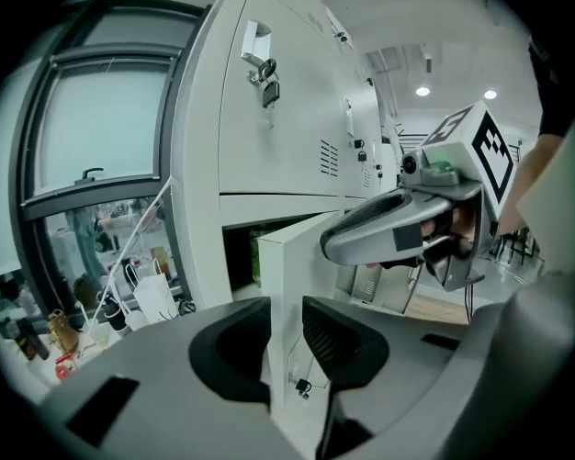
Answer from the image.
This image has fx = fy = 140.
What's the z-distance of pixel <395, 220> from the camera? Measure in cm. That's 8.6 cm.
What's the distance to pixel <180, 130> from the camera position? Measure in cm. It's roughly 9.6 cm from the lens.
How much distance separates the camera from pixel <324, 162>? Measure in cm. Maybe 24.0 cm.
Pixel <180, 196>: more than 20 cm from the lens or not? no
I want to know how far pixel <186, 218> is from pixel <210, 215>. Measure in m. Somewhere around 0.022 m.
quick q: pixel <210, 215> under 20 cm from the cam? yes
